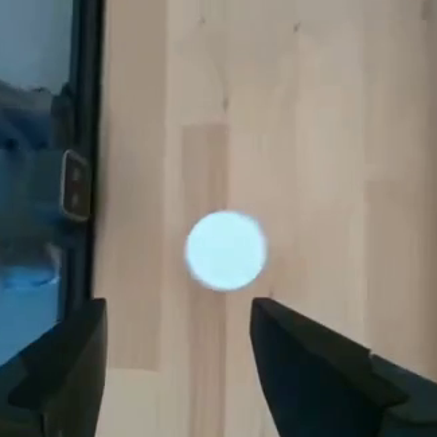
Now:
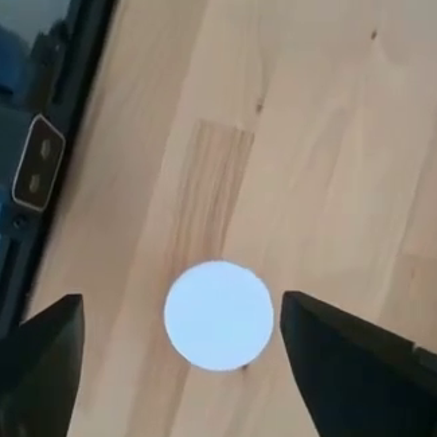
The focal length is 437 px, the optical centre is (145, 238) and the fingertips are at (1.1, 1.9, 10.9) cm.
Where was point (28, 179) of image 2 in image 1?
[71, 197]
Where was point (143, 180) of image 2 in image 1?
[153, 180]
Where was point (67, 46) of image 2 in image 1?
[74, 101]
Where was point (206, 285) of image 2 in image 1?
[219, 232]
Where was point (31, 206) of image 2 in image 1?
[78, 217]
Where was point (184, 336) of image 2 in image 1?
[210, 270]
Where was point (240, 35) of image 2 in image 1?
[196, 57]
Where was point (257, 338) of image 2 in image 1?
[259, 257]
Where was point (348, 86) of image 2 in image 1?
[288, 70]
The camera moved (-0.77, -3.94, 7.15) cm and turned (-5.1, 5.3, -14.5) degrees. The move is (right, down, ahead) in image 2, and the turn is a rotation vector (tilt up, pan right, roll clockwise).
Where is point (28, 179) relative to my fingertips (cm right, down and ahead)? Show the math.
In image 1: (71, 197)
Lens distortion: small
With the camera's turn undone = (71, 197) rotated by (5.1, -5.3, 14.5) degrees = (46, 133)
Parallax in y = 133 - 179 = -46 px
Pixels from centre = 133 - 238 = -105 px
Depth = (focal length * move down - pixels from centre * move ahead) / parallax = (437 * (-3.94) - (-105) * 7.15) / (-46) = (-1721.78 - (-750.75)) / (-46) = -971.03 / (-46) = 21.1 cm
Right of the camera = (x - centre x) * depth / focal length = (28 - 145) * 21.1 / 437 = -5.6 cm
Down from the camera = (y - centre y) * depth / focal length = (179 - 238) * 21.1 / 437 = -2.8 cm
From the fingertips = (right, down, depth) - fingertips = (-5.6, -2.8, 21.1) - (1.1, 1.9, 10.9) = (-6.7, -4.7, 10.2) cm
Would the fingertips close on that exact spot? no
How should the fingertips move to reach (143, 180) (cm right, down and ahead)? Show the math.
In image 1: (153, 180)
Lens distortion: small
With the camera's turn undone = (153, 180) rotated by (5.1, -5.3, 14.5) degrees = (132, 139)
Parallax in y = 139 - 180 = -41 px
Pixels from centre = 139 - 238 = -99 px
Depth = (focal length * move down - pixels from centre * move ahead) / parallax = (437 * (-3.94) - (-99) * 7.15) / (-41) = (-1721.78 - (-707.85)) / (-41) = -1013.93 / (-41) = 24.7 cm
Right of the camera = (x - centre x) * depth / focal length = (143 - 145) * 24.7 / 437 = -0.1 cm
Down from the camera = (y - centre y) * depth / focal length = (180 - 238) * 24.7 / 437 = -3.3 cm
From the fingertips = (right, down, depth) - fingertips = (-0.1, -3.3, 24.7) - (1.1, 1.9, 10.9) = (-1.2, -5.2, 13.8) cm
Would the fingertips close on that exact spot? no
